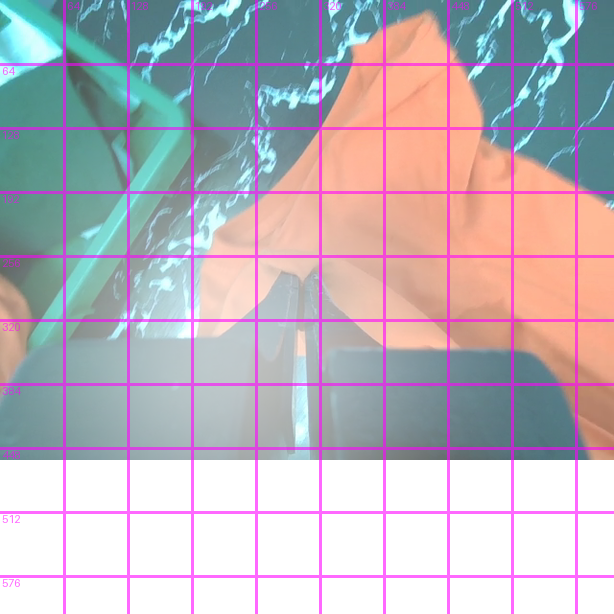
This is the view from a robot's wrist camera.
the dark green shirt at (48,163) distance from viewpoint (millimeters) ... 289
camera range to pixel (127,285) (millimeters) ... 328
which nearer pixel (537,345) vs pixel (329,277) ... pixel (329,277)
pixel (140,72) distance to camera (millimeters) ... 325
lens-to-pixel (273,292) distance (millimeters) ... 114
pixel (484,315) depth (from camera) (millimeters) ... 289
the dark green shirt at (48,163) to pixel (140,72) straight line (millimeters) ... 109
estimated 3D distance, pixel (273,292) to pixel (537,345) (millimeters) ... 266
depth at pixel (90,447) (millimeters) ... 29
